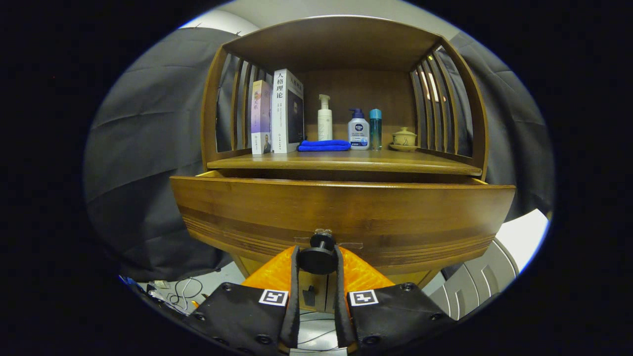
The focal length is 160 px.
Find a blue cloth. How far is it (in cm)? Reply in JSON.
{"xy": [333, 145], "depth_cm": 41.4}
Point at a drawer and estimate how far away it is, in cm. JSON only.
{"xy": [416, 220], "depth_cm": 13.5}
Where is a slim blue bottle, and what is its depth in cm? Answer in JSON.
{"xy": [374, 112], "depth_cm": 41.3}
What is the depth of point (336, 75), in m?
0.480
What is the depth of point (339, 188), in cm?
14.1
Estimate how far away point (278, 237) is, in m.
0.172
